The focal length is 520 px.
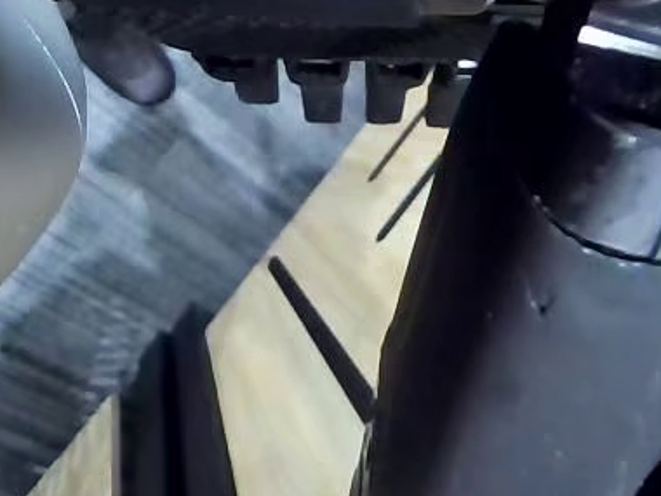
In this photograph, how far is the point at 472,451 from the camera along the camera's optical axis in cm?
6.1

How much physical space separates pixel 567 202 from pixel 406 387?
3.3cm

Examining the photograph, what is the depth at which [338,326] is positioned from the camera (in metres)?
0.45

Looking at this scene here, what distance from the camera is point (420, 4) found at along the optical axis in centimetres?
5.1

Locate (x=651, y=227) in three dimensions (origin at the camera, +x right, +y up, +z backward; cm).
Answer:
(2.9, 0.2, -4.5)

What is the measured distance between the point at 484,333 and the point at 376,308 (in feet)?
1.18

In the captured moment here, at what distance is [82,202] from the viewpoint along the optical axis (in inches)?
26.12

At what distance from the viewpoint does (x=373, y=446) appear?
8.0 cm

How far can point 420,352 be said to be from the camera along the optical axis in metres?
0.07

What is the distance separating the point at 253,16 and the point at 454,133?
25mm

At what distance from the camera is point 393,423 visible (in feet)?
0.24

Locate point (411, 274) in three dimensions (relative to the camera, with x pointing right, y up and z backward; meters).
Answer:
(0.011, -0.004, -0.072)

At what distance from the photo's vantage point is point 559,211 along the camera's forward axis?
0.05m

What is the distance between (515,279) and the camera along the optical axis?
52 mm

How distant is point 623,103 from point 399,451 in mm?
51

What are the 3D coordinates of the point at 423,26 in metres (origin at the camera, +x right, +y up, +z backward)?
(0.012, 0.029, -0.066)

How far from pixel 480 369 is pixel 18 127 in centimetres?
11.6

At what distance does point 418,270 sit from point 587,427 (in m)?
0.03
